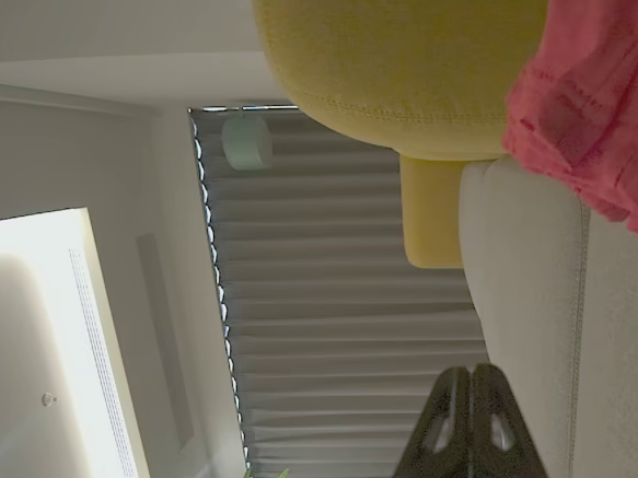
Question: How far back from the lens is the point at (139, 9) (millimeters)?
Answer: 2002

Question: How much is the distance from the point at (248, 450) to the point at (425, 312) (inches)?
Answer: 72.4

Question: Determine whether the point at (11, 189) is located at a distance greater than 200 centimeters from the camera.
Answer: Yes.

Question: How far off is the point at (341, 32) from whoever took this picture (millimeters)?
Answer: 534

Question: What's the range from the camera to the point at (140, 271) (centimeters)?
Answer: 389.9

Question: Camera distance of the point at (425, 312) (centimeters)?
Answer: 396.0

